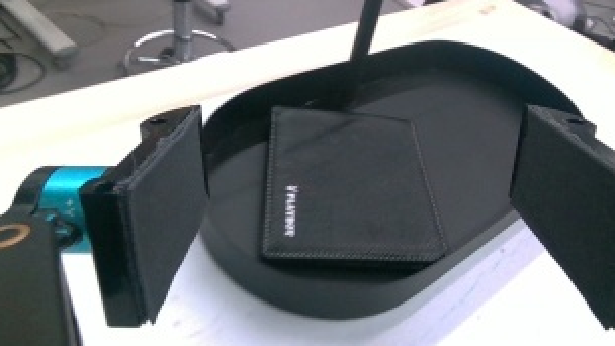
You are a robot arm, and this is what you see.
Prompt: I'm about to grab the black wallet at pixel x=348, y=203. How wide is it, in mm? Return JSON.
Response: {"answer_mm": 95}

